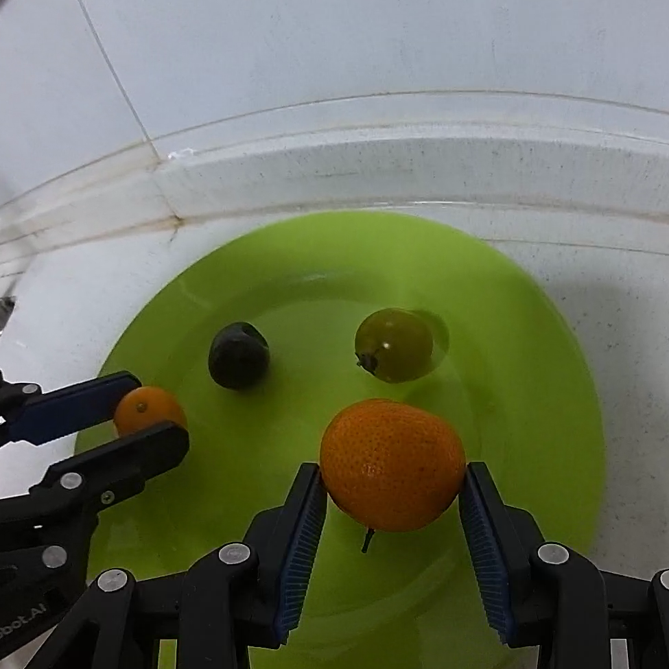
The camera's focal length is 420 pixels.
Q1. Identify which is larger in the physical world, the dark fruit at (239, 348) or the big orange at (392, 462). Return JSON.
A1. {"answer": "big orange"}

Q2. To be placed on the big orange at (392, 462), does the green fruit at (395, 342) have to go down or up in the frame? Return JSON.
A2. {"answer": "down"}

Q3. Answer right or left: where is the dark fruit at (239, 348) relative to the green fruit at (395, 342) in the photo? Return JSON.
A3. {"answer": "left"}

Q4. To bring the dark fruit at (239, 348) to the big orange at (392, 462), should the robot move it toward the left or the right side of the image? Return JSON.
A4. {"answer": "right"}

